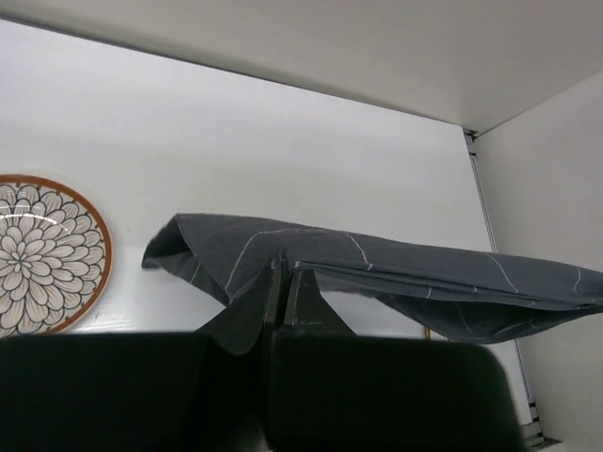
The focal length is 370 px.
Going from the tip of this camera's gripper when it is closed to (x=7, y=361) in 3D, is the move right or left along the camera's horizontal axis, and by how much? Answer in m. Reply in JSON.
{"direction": "left", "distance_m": 0.021}

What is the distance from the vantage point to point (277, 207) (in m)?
0.634

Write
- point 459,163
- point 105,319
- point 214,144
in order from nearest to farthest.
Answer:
point 105,319 < point 214,144 < point 459,163

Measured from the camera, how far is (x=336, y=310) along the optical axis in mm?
632

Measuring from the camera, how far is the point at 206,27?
585 mm

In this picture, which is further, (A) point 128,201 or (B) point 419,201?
(B) point 419,201

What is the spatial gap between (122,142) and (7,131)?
0.139 m

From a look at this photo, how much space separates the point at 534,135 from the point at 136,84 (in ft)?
2.812

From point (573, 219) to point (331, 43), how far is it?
62.1 centimetres

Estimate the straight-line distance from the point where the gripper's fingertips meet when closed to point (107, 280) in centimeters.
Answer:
42.5

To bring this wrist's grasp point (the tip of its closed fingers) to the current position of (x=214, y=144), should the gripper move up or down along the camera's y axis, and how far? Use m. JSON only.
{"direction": "up", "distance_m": 0.158}

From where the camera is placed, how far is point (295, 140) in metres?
0.697

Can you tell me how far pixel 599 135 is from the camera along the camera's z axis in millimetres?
743

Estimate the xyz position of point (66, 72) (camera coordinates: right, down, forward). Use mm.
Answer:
(-348, -232, 542)

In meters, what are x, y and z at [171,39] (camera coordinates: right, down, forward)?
(-0.215, -0.314, 0.604)

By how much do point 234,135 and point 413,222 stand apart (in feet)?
1.321

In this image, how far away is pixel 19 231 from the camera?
0.452 meters

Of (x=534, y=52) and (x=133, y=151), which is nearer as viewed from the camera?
(x=133, y=151)

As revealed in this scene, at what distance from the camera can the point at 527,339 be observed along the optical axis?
845mm

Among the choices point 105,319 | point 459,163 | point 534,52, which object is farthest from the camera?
point 459,163

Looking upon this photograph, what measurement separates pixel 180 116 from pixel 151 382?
63.4 centimetres

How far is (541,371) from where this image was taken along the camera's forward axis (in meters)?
0.812

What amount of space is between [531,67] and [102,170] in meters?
0.810

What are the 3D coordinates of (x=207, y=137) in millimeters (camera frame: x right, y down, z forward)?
(-156, -154, 616)

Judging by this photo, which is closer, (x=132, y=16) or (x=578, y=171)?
(x=132, y=16)

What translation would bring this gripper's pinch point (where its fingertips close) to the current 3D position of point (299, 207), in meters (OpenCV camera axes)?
(0.002, -0.055, 0.505)

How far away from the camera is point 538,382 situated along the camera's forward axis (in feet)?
2.680
